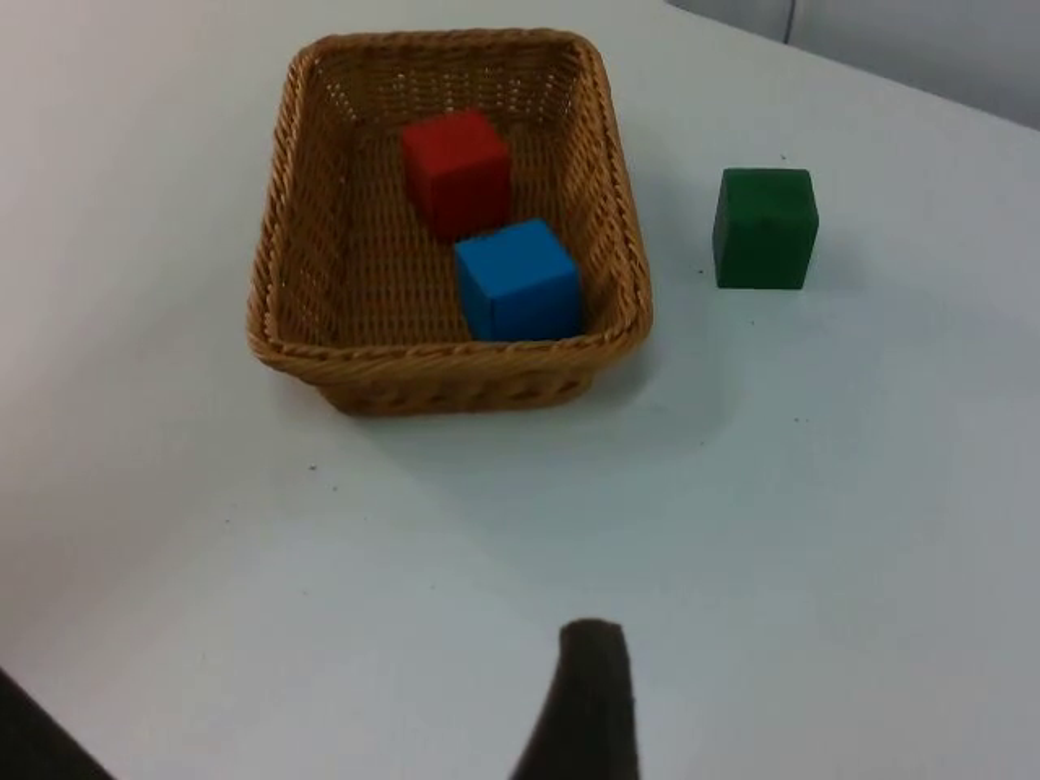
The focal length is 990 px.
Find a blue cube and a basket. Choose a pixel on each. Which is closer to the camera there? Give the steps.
Blue cube: at (517, 275), depth: about 49.3 cm
Basket: at (355, 312), depth: about 55.3 cm
Compare the depths: 49.3 < 55.3
Answer: blue cube
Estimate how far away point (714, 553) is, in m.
0.460
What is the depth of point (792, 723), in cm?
40.7
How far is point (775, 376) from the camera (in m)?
0.533
